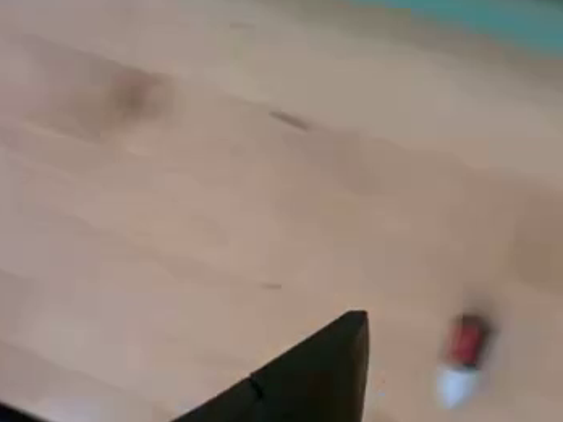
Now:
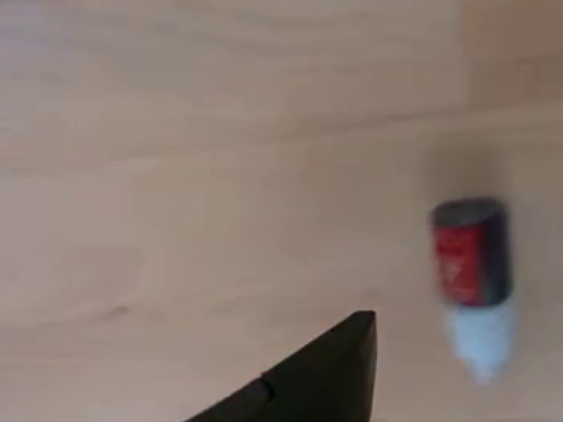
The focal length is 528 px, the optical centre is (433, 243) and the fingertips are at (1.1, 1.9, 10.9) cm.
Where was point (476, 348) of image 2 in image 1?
[450, 390]
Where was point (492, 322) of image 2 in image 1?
[465, 378]
